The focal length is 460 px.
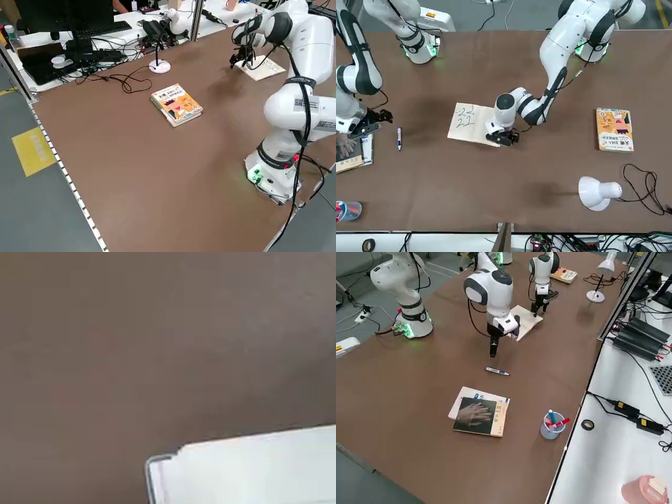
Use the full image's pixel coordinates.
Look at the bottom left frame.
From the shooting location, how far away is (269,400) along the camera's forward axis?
0.150 meters

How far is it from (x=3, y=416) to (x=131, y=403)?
0.044 m

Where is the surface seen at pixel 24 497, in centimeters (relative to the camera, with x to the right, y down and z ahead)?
(-4.8, 4.0, 15.0)

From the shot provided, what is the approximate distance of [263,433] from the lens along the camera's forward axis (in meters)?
0.149

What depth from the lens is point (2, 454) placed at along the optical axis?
0.151 m

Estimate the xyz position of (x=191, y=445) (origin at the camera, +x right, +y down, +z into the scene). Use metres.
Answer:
(0.008, 0.022, 0.146)

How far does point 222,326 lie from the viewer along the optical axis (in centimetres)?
15.3

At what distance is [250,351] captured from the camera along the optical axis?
15.2 cm

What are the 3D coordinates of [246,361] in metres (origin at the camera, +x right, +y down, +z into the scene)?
(0.025, -0.005, 0.152)

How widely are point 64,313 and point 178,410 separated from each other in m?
0.050

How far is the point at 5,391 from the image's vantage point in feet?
0.501

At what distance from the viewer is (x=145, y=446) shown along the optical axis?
15.0 centimetres

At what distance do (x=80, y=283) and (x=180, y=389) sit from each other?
48 mm

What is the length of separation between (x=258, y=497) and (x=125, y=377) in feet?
0.188

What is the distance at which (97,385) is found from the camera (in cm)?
15.2

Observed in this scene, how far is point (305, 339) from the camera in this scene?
152 mm
